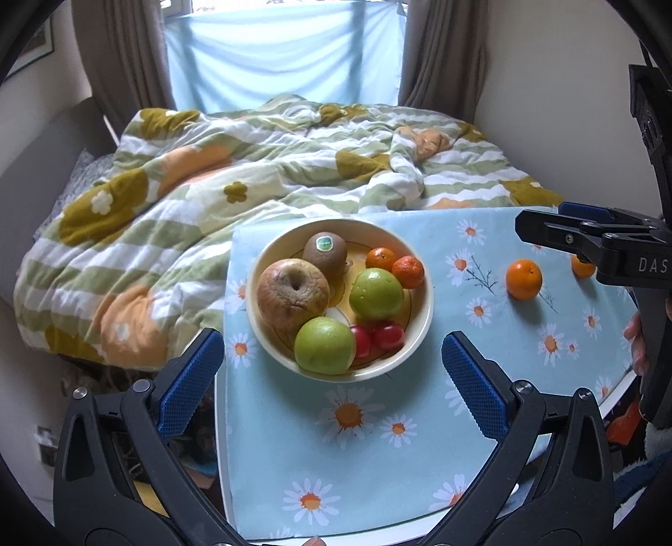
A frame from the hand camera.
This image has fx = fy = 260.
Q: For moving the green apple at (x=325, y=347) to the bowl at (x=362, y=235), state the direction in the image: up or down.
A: up
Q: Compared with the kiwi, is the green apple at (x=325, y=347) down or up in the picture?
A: down
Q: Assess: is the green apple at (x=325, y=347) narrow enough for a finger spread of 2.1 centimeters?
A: nope
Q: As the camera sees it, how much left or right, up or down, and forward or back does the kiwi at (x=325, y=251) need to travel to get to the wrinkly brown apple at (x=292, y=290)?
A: 2.8 centimeters left, then 3.6 centimeters down, then 5.6 centimeters back
